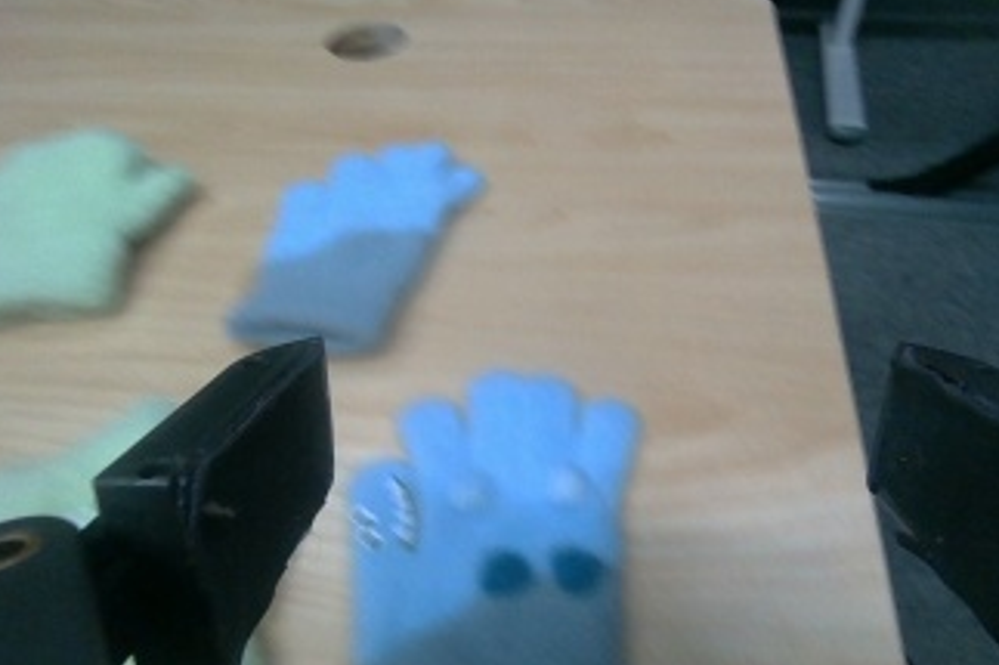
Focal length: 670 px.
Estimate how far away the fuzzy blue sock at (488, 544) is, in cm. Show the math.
Physical size ~ 7.5 cm
Endpoints: (354, 544), (620, 544)
Size in the image = 620 - 354 = 266 px
Distance = focal length * physical size / size in the image = 670 * 7.5 / 266 = 18.9 cm
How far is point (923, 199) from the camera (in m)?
1.207
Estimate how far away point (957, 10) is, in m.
1.690
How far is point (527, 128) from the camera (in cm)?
34.4
